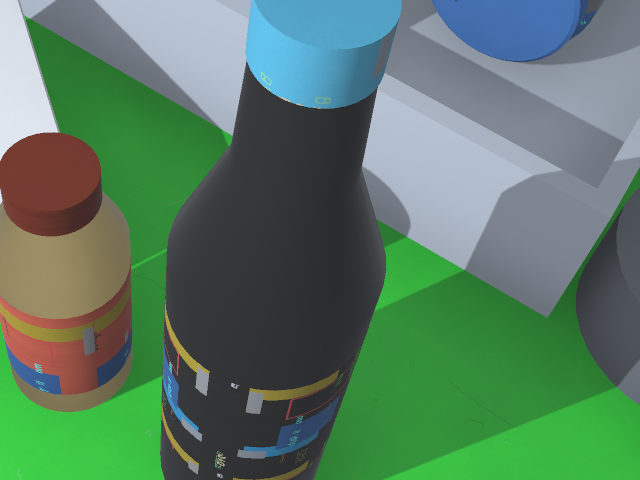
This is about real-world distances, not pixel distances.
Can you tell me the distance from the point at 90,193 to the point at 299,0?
126 mm

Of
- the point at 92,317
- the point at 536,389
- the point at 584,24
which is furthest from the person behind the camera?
the point at 584,24

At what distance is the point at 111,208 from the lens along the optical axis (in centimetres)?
33.3

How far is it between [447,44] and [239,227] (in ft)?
1.03

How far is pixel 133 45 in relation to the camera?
0.47 meters

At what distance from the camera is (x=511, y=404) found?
421 millimetres

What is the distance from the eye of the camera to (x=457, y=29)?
52.2 cm

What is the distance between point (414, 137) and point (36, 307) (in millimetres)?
167

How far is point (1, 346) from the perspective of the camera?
0.40 m

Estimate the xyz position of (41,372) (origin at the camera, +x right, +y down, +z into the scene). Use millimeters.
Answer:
(-99, 47, 367)

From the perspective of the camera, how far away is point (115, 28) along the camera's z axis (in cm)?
47.3

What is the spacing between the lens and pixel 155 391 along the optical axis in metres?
0.40

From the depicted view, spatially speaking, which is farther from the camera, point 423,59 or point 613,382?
point 423,59

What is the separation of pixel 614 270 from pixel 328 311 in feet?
0.63

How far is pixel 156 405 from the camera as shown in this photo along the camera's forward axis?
399 mm

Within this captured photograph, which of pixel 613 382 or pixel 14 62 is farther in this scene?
pixel 613 382

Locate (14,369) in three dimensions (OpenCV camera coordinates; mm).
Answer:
(-113, 48, 383)
